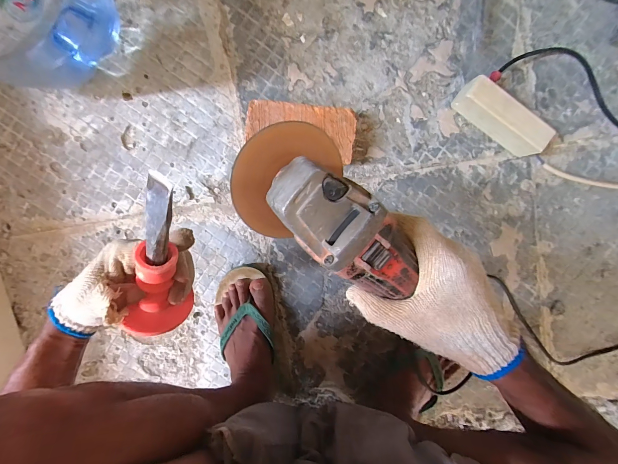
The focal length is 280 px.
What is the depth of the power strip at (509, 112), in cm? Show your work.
Edges: (462, 87), (543, 150)
Real size ≈ 16.7 cm
Apparent size = sqrt((543 - 462)^2 + (150 - 87)^2) = 103 px
Depth = focal length * real size / apparent size = 280 * 16.7 / 103 = 45.4 cm
